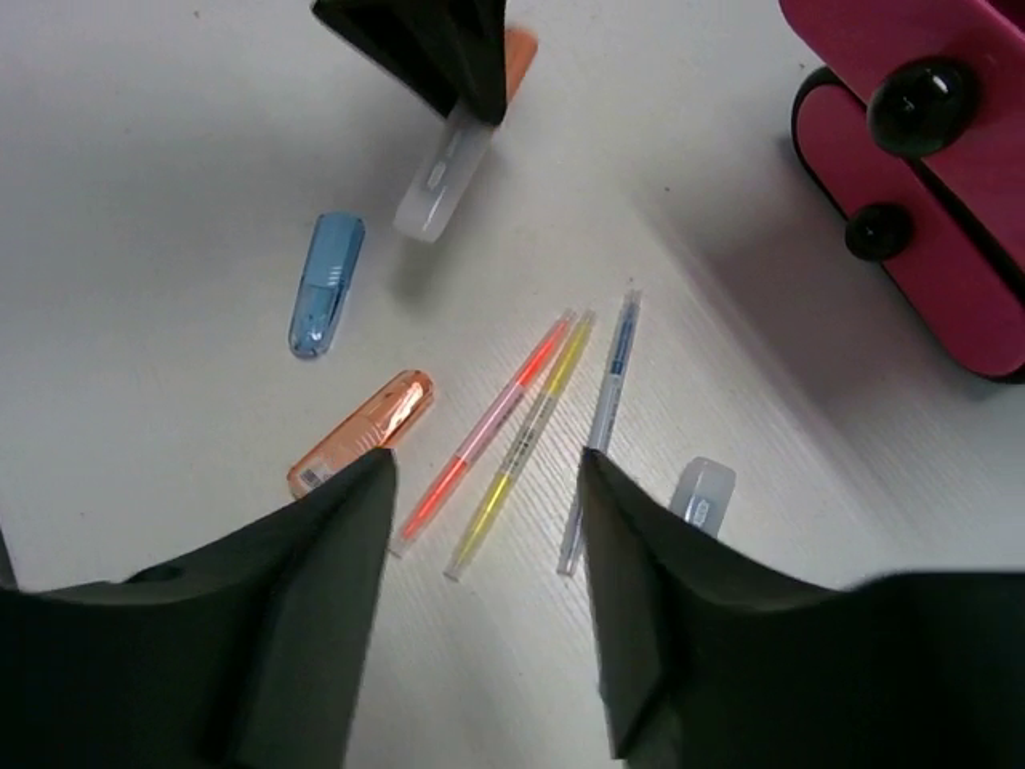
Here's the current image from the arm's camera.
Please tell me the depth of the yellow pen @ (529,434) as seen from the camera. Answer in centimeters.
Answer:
About 31.2 cm
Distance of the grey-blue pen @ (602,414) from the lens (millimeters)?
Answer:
About 317 mm
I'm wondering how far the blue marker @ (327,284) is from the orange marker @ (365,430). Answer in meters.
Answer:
About 0.086 m
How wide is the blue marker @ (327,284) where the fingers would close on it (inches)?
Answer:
About 1.0 in
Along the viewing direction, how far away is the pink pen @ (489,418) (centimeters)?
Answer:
About 31.5 cm
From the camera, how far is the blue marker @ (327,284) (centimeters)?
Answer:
About 33.5 cm
